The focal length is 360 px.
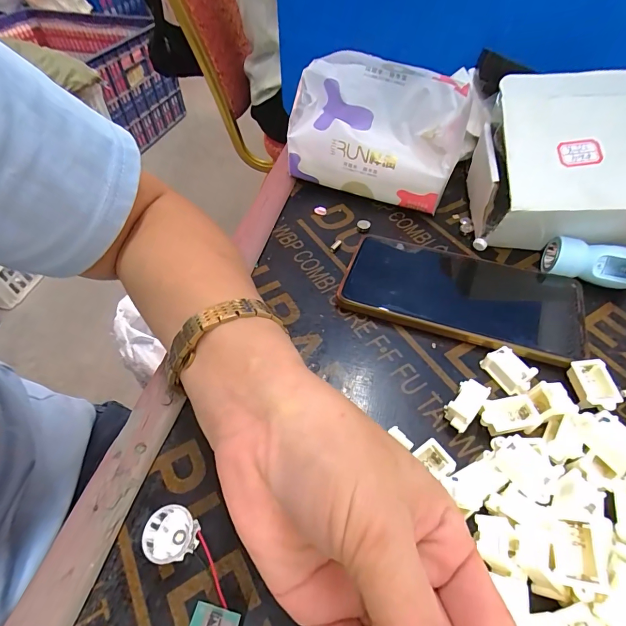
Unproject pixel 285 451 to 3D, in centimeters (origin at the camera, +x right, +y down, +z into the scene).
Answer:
(-0.9, 4.5, 12.0)

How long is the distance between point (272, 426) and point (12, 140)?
0.185m

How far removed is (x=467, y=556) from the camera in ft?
0.407

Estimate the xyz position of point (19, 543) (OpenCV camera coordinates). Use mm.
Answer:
(-228, 179, 282)

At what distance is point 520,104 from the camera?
25.9 centimetres

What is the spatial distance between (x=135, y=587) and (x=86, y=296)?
3.602 ft

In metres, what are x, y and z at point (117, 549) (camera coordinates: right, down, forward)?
(-0.095, 0.115, 0.177)

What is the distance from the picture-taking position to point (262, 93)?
3.041 ft

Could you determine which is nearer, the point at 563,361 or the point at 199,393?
the point at 199,393

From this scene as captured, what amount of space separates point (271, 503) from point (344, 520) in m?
0.033

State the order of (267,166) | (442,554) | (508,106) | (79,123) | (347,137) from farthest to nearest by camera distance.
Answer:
(267,166)
(347,137)
(508,106)
(79,123)
(442,554)

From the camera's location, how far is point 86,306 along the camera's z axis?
1.080 meters

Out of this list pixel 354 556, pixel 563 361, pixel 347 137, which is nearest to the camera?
pixel 354 556

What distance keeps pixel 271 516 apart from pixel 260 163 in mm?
1041

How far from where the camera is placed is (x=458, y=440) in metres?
0.206

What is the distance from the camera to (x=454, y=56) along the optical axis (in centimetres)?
28.5

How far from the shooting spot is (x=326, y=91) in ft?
1.019

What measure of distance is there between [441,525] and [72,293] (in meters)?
1.210

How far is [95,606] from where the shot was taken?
16.3cm

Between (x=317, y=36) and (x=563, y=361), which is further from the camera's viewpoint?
(x=317, y=36)

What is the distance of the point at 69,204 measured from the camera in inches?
7.90

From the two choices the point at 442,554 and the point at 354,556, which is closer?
the point at 354,556

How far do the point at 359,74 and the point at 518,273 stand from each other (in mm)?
208
